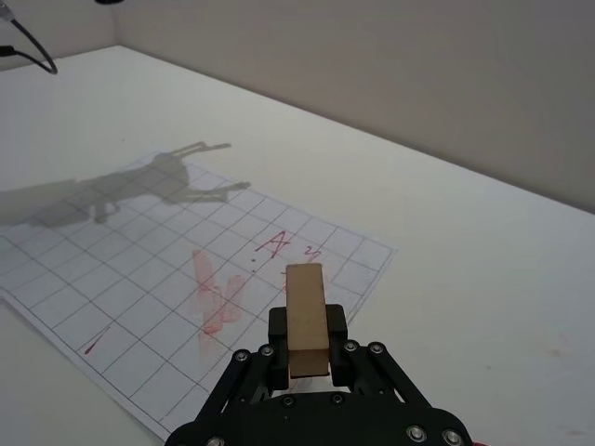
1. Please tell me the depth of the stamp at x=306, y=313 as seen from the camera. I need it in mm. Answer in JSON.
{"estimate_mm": 162}
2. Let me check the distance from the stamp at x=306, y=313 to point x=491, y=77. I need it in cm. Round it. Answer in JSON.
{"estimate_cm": 32}
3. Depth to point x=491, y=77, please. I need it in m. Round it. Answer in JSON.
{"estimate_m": 0.35}
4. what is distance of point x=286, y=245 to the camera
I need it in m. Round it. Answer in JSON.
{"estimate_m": 0.31}
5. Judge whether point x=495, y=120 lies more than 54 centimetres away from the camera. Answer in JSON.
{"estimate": false}
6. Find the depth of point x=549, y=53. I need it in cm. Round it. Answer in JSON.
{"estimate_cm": 32}
